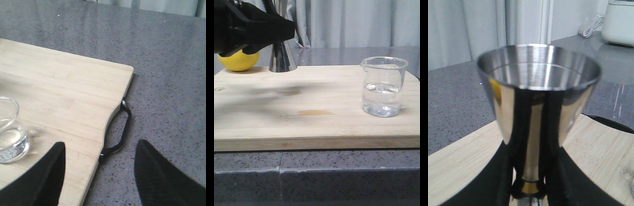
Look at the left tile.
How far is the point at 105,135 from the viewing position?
0.926ft

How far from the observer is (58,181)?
0.320 ft

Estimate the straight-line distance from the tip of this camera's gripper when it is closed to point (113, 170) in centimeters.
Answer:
13.8

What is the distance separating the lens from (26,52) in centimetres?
39.9

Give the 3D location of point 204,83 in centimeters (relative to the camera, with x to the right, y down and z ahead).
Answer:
(17.8, -3.5, 37.0)

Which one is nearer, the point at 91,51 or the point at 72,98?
the point at 72,98

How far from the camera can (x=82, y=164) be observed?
232mm

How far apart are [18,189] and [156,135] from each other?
23.7 centimetres

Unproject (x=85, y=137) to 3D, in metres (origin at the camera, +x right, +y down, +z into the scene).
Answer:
(-0.022, 0.042, 0.259)

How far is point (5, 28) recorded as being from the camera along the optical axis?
0.509 meters

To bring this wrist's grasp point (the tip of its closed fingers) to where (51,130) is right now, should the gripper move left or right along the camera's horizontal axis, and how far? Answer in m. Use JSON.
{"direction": "left", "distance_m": 0.065}

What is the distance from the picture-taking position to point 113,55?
0.432 meters

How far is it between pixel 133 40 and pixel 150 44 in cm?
4.1

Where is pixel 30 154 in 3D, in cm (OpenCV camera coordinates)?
(-8.2, 5.9, 24.1)

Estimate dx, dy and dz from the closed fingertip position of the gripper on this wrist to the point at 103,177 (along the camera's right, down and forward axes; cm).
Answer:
(0.0, 5.4, 12.2)

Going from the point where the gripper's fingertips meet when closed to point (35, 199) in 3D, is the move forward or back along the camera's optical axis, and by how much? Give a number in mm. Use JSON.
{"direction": "back", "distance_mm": 52}

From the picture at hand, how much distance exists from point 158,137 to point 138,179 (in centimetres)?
18.0

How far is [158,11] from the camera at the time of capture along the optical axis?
61.3 cm

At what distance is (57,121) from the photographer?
27.7 cm

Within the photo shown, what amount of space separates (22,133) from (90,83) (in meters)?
0.130

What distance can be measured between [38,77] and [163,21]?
38.6 centimetres

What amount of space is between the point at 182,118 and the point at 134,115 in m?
0.070

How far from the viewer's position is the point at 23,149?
0.243 m

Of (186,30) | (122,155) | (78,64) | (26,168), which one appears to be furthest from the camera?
(186,30)

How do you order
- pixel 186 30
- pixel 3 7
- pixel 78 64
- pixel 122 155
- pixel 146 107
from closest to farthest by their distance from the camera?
pixel 122 155 < pixel 146 107 < pixel 78 64 < pixel 186 30 < pixel 3 7

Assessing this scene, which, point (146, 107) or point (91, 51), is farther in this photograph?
point (91, 51)

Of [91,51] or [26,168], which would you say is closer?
[26,168]
